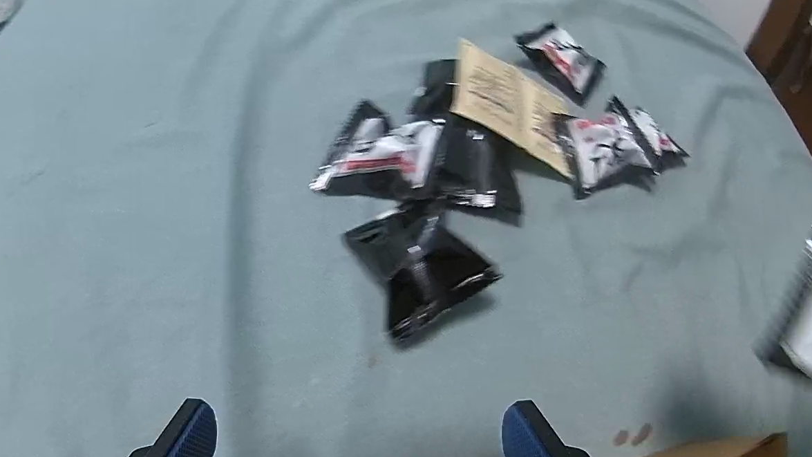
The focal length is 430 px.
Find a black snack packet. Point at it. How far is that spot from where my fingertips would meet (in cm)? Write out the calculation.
Where the fingertips would meet: pixel (360, 400), depth ≈ 13.1 cm
Black snack packet: pixel (428, 270), depth ≈ 17.8 cm
Ahead = object depth - fingertip depth = 17.8 - 13.1 = 4.7 cm
Right of the fingertips ≈ 2.8 cm
Down from the fingertips ≈ -4.2 cm
Distance = sqrt(ahead^2 + right^2 + down^2) = sqrt(4.7^2 + 2.8^2 + (-4.2)^2) = 6.9 cm
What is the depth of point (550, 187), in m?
0.228
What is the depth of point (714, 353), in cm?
19.0
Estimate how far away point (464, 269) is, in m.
0.177
